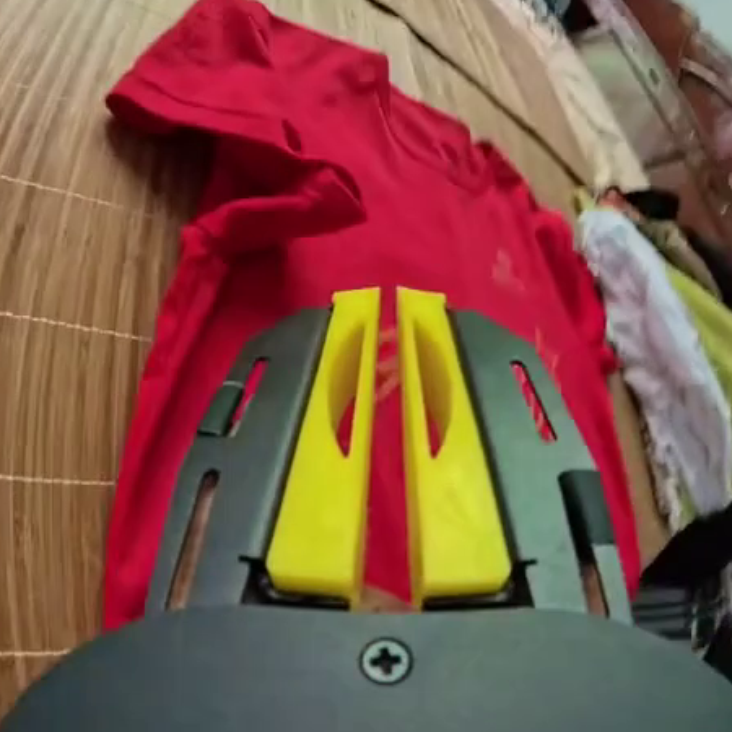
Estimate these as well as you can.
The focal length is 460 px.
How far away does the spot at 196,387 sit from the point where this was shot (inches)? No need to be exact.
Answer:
Looks like 9 in.
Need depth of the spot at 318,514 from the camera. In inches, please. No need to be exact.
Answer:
3 in.
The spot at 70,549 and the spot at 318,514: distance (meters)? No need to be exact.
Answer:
My estimate is 0.15 m.
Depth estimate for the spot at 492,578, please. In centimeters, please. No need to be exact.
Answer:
Roughly 6 cm.
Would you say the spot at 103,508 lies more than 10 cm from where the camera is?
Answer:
Yes
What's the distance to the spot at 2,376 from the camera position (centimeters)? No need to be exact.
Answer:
Around 16 cm.
